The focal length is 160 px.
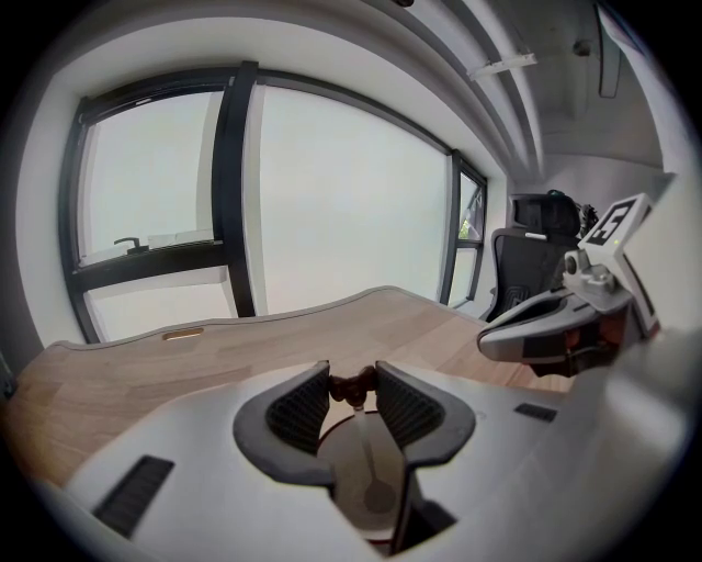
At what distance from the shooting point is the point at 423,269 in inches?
54.91

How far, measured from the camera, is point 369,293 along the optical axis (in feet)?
1.865

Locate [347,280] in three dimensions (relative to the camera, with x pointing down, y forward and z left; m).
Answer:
(-0.003, 1.004, 0.022)

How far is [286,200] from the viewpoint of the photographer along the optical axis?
28.21 inches

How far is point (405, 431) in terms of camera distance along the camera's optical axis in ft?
0.200

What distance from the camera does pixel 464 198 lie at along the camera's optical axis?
5.282 ft

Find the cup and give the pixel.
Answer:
(342,465)

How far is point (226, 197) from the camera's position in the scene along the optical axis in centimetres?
50.0

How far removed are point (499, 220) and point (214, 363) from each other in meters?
2.678

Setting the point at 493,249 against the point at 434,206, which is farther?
the point at 434,206

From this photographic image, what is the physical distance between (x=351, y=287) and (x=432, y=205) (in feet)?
3.287

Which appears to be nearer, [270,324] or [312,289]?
[270,324]

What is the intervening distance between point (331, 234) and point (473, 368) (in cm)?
82.9

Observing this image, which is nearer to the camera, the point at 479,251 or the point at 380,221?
the point at 380,221

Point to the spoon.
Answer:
(363, 445)

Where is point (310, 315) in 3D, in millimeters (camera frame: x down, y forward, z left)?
(90, 418, 103)

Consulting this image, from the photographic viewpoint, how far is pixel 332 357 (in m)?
0.272

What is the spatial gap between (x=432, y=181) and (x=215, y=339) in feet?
5.433

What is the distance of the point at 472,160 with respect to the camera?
126.4cm
